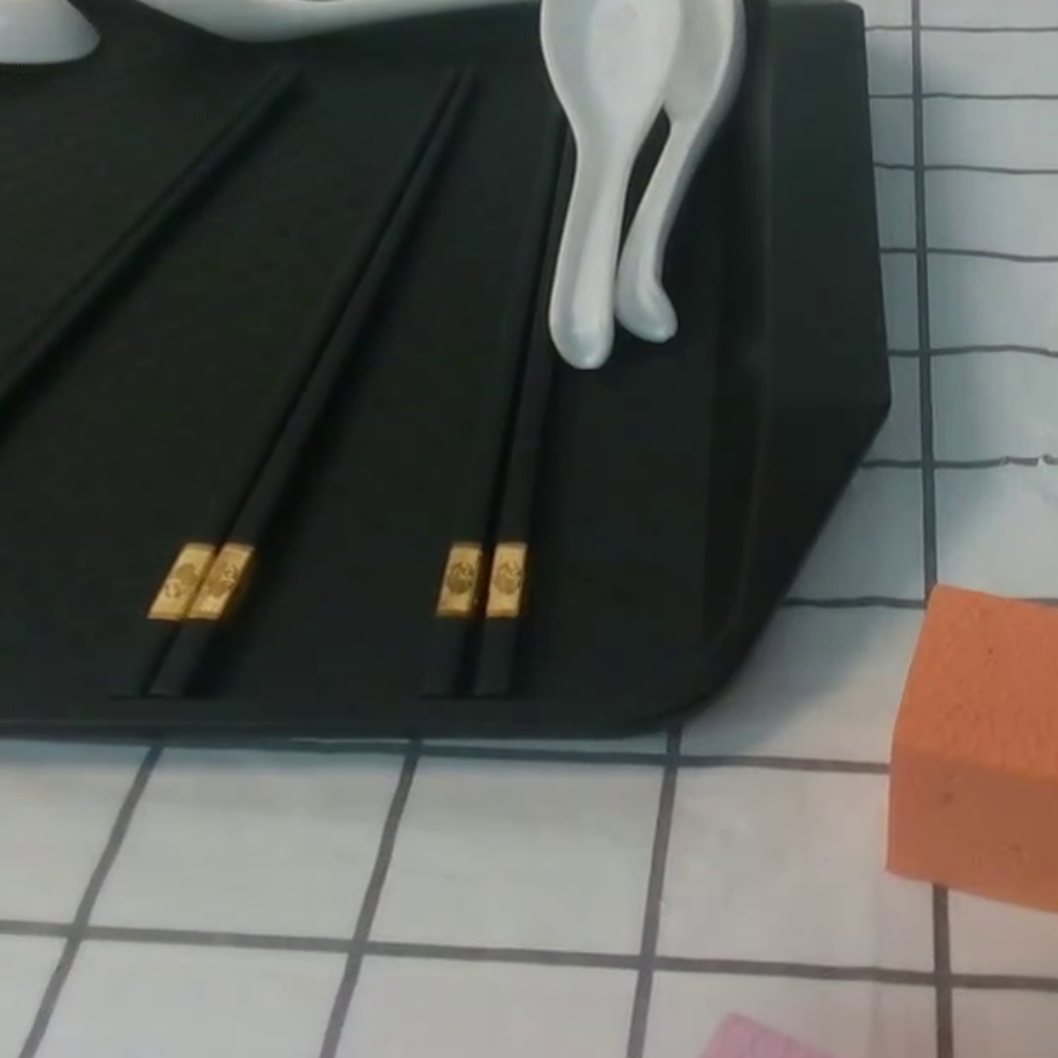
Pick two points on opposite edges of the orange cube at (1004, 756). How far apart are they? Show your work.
Real size: about 5.0 cm
Edges: (977, 894), (1034, 606)
Size in the image = sqrt((1034 - 977)^2 + (894 - 606)^2) = 294 px
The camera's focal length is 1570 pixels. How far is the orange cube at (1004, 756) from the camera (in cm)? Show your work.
Distance = focal length * real size / size in the image = 1570 * 5.0 / 294 = 26.7 cm
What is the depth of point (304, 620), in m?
0.327
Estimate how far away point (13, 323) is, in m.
0.414
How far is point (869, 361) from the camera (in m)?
0.334
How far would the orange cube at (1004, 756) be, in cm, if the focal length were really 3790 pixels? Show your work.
Distance = focal length * real size / size in the image = 3790 * 5.0 / 294 = 64.5 cm
